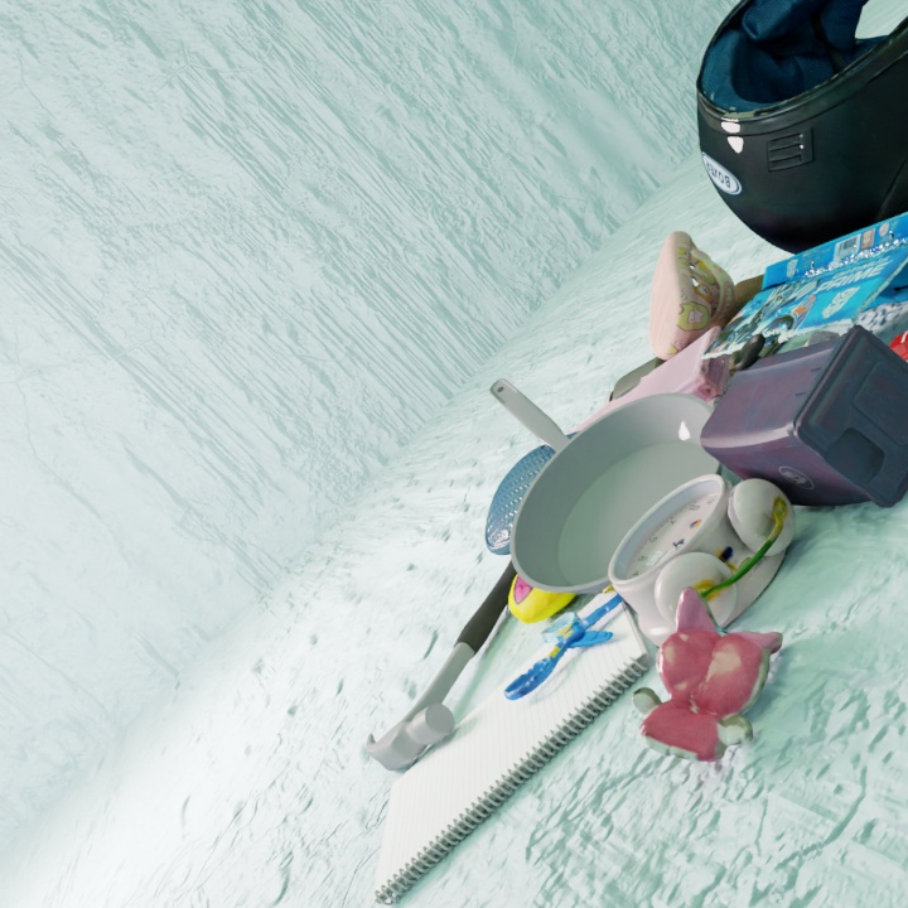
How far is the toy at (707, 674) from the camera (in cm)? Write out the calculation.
Edge pixels: (706, 602), (642, 736)
Real size parallel to the image plane ≈ 7.9 cm
Size in the image = √((706 - 642)² + (736 - 602)²) = 148 px
Focal length ≈ 1160 px
Distance = focal length × real size / size in the image = 1160 × 7.9 / 148 = 61.9 cm
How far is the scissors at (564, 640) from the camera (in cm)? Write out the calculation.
Edge pixels: (504, 688), (615, 615)
Real size parallel to the image plane ≈ 9.9 cm
Size in the image = √((615 - 504)² + (688 - 615)²) = 133 px
Distance = focal length × real size / size in the image = 1160 × 9.9 / 133 = 86.3 cm
